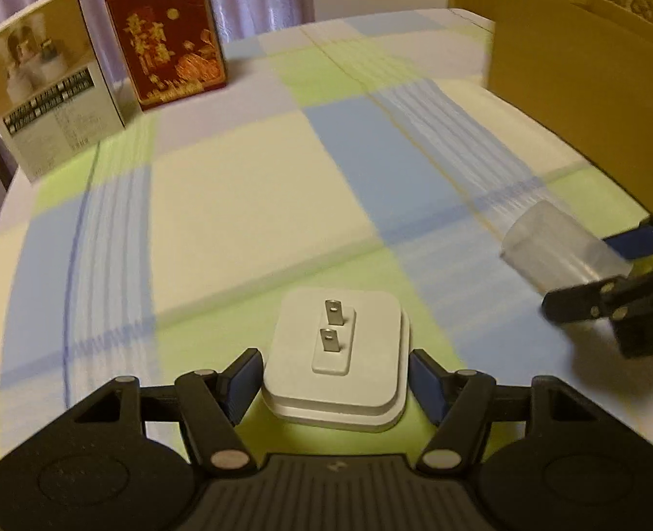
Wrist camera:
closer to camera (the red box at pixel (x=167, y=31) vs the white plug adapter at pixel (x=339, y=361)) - The white plug adapter.
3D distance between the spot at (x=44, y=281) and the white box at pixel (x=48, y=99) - 19.3 centimeters.
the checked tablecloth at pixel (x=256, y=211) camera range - 24.1 centimeters.
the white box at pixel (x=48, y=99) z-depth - 25.6 centimeters.
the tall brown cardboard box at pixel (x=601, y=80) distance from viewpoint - 19.9 centimeters.
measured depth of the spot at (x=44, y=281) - 22.0 centimeters.
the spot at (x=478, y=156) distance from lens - 26.1 centimeters.
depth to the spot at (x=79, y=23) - 22.5 centimeters.
